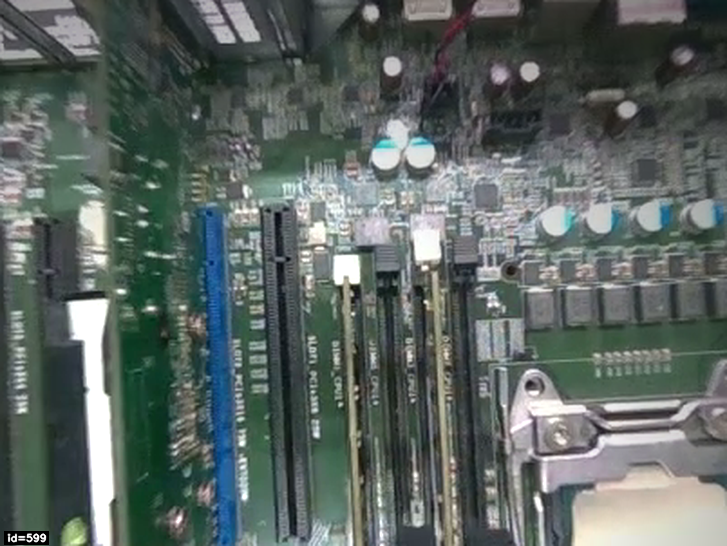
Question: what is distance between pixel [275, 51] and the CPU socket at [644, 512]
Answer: Best guess: 6.3 in.

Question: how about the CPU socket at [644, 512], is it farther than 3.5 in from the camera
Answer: Yep

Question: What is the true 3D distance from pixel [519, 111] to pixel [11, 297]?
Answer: Just about 5.8 in.

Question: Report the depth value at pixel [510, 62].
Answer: 7.8 in or so.

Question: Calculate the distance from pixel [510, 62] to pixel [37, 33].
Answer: They're about 4.9 in apart.

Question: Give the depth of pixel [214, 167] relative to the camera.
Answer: Pixel [214, 167] sits about 8.0 in away.

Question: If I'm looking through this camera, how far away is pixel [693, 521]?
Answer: It's roughly 7.3 in from the lens.

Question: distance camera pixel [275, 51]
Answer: Approximately 7.9 in.

